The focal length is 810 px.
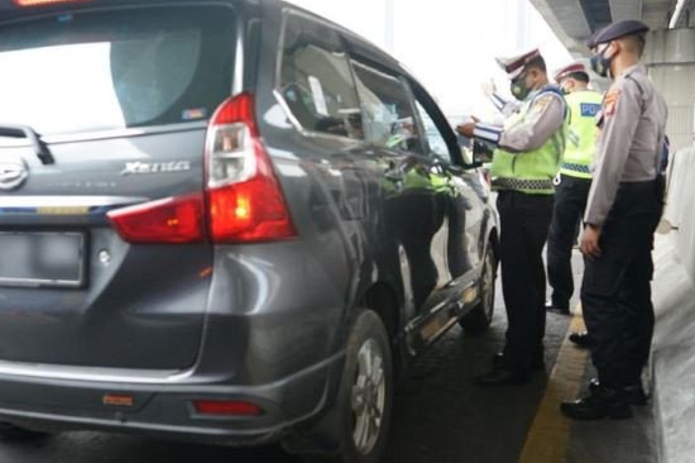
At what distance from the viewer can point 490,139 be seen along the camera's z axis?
436cm

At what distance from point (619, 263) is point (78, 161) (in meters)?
2.59

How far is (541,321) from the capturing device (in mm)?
4682

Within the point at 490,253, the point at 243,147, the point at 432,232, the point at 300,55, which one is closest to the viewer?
the point at 243,147

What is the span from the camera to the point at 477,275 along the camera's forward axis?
4952mm

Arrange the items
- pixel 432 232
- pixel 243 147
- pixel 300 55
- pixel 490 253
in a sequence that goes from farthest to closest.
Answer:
pixel 490 253 → pixel 432 232 → pixel 300 55 → pixel 243 147

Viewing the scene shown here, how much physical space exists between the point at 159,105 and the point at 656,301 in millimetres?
4583

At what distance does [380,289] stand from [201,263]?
973 mm

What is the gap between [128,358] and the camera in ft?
7.77

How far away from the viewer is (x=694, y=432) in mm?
3040

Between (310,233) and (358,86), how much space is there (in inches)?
42.9

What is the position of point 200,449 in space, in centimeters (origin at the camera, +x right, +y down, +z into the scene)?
(-63, 93, 343)

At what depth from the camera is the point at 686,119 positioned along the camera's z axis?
1253 inches

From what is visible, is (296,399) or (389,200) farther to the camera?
(389,200)

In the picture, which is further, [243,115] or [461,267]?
[461,267]

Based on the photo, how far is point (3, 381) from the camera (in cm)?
243

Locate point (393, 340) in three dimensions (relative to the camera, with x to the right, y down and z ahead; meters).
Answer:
(0.19, 0.44, 3.31)

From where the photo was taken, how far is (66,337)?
239 cm

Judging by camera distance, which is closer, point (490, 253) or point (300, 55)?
point (300, 55)

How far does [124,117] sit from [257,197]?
0.50 metres

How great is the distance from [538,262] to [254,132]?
8.52 feet

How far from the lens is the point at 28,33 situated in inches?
107

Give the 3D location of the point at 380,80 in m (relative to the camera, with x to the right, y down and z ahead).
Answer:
(0.15, -0.71, 3.82)
